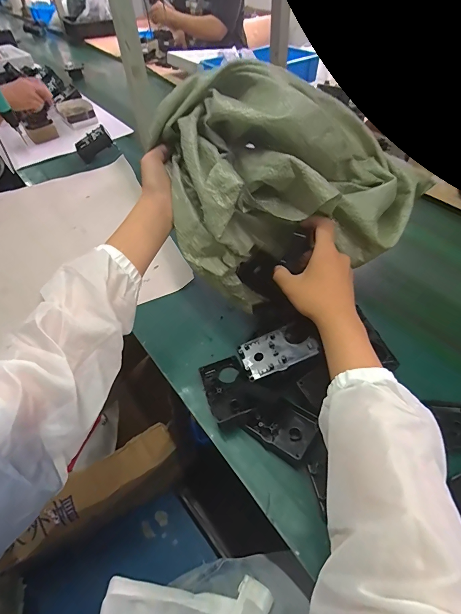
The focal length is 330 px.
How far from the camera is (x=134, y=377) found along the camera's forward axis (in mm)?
1335

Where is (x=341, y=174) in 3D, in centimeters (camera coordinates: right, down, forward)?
(15.1, -18.0, 44.7)

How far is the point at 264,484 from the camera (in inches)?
15.58

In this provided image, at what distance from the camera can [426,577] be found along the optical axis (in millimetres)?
208

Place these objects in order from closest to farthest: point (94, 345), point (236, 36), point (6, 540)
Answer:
point (6, 540)
point (94, 345)
point (236, 36)

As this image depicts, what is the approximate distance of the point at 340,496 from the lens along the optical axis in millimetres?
277

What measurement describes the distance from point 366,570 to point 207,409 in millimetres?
263

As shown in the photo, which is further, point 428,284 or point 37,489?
point 428,284

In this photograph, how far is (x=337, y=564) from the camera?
24.4cm

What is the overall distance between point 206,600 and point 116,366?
311 mm

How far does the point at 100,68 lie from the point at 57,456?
2.784m

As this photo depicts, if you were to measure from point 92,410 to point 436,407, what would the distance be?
1.405 feet

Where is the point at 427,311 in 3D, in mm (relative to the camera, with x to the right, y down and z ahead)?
(585, 14, 982)

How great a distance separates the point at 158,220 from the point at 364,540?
416 mm

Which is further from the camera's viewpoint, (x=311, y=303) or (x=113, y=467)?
(x=113, y=467)

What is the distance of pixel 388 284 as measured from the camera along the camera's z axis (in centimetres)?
102.4

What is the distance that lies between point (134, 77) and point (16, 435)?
84.4 cm

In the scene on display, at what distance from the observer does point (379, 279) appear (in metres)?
1.039

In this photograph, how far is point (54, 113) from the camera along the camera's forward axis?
129.1cm

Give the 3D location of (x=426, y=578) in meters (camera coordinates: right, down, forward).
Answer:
(0.124, 0.172, 0.208)

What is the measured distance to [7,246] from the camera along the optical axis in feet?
2.477

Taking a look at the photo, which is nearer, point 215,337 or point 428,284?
point 215,337

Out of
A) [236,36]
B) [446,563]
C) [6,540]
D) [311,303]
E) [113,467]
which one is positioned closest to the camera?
[446,563]
